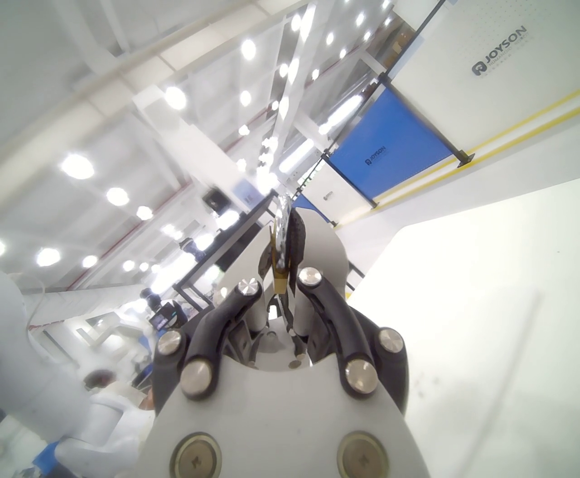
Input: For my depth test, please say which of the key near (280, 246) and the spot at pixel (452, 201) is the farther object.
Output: The spot at pixel (452, 201)
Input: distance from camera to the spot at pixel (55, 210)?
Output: 371 centimetres
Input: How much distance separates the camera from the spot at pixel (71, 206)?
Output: 391 centimetres
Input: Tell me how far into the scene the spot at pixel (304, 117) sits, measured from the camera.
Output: 666 centimetres
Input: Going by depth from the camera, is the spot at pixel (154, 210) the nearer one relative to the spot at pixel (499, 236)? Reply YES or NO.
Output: NO
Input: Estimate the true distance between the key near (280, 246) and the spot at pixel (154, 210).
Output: 677 centimetres
